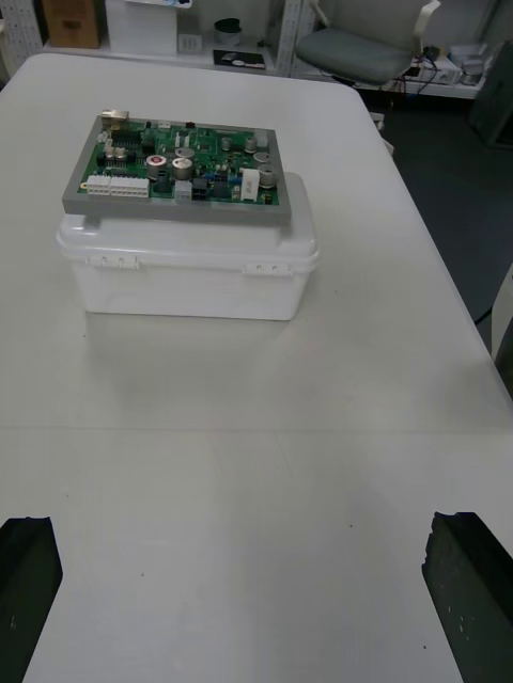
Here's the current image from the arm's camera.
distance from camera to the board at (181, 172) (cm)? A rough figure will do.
It's about 36 centimeters away.
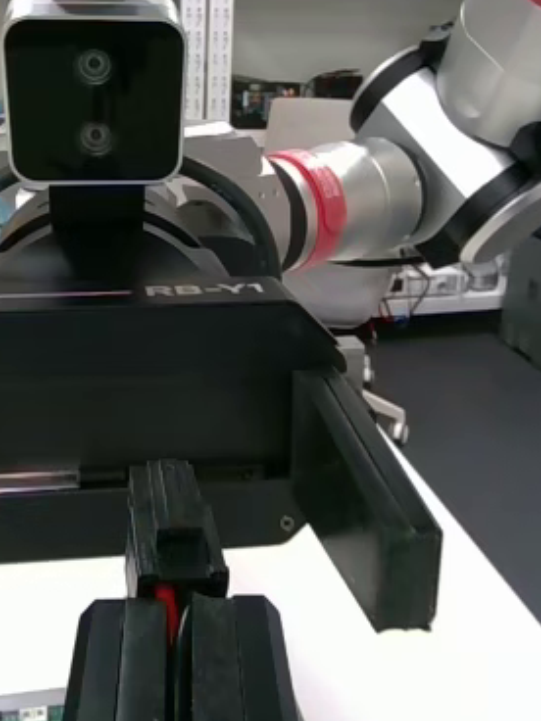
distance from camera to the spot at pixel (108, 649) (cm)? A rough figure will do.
It's about 10 centimeters away.
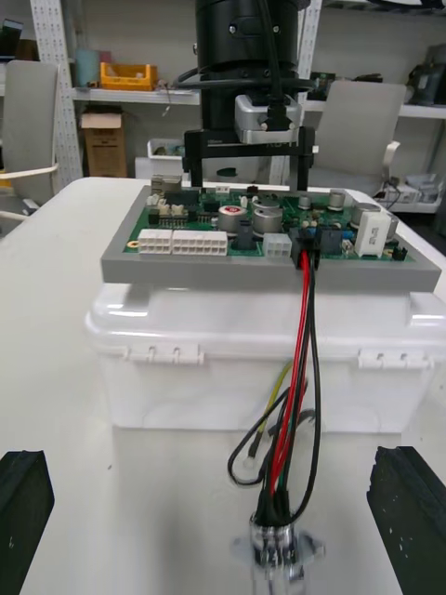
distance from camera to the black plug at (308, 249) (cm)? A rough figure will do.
It's about 20 centimeters away.
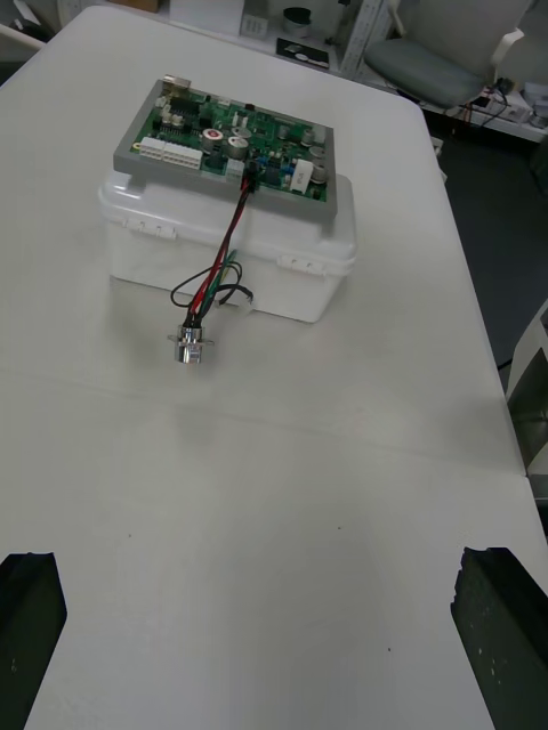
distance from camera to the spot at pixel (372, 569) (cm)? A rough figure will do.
It's about 36 centimeters away.
